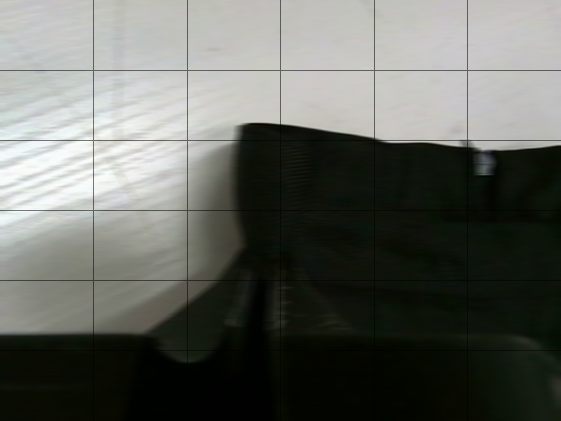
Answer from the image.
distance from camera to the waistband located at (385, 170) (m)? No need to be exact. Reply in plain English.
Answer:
It's roughly 0.19 metres from the lens.
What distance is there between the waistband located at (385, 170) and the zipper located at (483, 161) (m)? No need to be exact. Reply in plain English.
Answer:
~0.06 metres
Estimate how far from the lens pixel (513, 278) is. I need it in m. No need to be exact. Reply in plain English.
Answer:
Close to 0.21 metres.
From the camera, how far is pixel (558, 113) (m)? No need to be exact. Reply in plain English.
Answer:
About 0.25 metres from the camera.
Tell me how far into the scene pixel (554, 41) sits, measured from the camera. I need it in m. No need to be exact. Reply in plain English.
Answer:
It's about 0.25 metres away.
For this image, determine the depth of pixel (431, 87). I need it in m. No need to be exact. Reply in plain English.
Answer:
I'd estimate 0.21 metres.
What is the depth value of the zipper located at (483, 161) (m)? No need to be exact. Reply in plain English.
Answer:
Looks like 0.21 metres.
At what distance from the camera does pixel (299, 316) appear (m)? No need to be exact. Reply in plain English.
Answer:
It's roughly 0.09 metres from the lens.
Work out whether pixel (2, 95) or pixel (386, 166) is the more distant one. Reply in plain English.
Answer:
Looks like pixel (386, 166).
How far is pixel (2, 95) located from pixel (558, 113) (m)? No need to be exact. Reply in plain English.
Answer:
0.26 metres
